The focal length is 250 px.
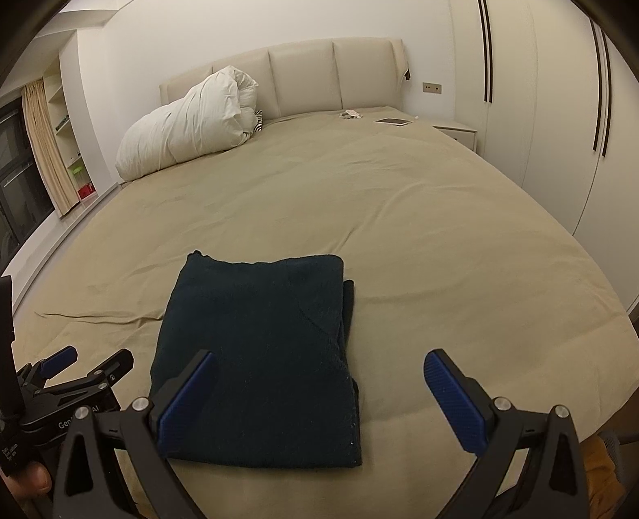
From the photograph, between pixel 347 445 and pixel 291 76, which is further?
pixel 291 76

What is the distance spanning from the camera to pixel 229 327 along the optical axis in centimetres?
26.0

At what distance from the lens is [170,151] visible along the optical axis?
0.959 metres

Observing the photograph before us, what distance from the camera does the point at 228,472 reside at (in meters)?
0.148

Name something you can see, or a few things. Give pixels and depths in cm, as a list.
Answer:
- tablet [395, 122]: 105.7 cm
- headboard [328, 77]: 139.2 cm

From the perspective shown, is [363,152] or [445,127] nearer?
[363,152]

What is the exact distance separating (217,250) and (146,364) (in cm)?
23.2

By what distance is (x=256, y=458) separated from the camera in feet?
0.500

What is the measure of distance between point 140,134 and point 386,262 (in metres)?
1.337

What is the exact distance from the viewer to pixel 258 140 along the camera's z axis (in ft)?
3.512

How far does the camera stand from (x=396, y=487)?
0.128 meters

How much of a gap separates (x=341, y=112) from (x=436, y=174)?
115.1 centimetres

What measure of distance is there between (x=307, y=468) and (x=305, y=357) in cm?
10.5

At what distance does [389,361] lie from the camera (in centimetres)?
22.3

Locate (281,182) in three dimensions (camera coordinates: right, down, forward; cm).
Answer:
(-9.5, -19.4, 60.2)

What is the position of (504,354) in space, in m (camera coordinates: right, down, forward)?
(0.194, 0.095, 0.195)

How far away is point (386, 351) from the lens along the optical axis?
9.12 inches

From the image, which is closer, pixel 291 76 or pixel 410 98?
pixel 291 76
